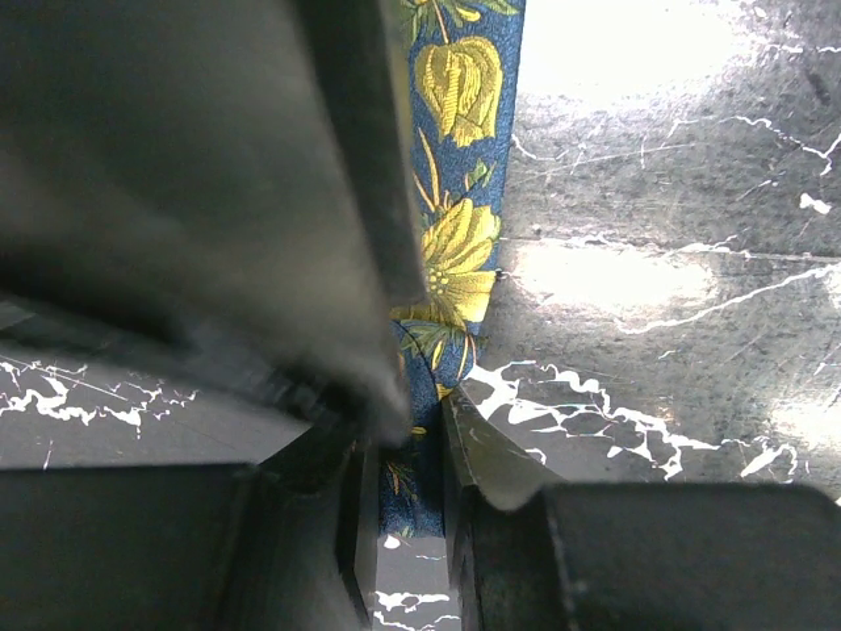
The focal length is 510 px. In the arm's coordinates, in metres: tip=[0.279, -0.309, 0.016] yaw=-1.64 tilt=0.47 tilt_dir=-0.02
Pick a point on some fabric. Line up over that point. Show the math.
Fabric: at (463, 42)
Where the gripper would land: (415, 386)
Offset right in the image ~ 0.009 m
Offset up in the image ~ 0.088 m
Image right, in the arm's axes = (cos(yaw), sin(yaw)) = (cos(-1.64), sin(-1.64)) = (-0.069, -0.998)
Image up, in the arm's axes = (-sin(yaw), cos(yaw)) = (0.998, -0.069)
Move = offset right * image right + offset up * image up = 0.009 * (-0.069, -0.998) + 0.088 * (0.998, -0.069) = (0.087, -0.015) m
New position = tip + move = (0.279, -0.309) + (0.087, -0.015) = (0.366, -0.324) m
Distance to move = sqrt(0.087**2 + (-0.015)**2) = 0.088 m
Already lined up (within 0.02 m)? 0.088 >= 0.02, so no
